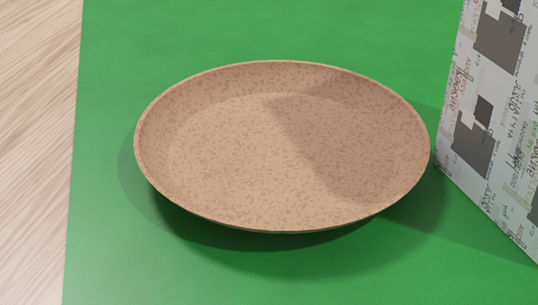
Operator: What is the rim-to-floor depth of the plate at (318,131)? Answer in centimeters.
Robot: 1.3
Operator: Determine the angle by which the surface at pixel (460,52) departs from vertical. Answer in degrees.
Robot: 0
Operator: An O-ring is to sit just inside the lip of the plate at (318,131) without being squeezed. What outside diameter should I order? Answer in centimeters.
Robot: 14.4
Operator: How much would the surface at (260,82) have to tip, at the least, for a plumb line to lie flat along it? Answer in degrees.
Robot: 50
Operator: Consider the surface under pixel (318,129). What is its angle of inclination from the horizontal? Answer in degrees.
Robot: 0
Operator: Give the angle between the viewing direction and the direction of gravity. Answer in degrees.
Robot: 54
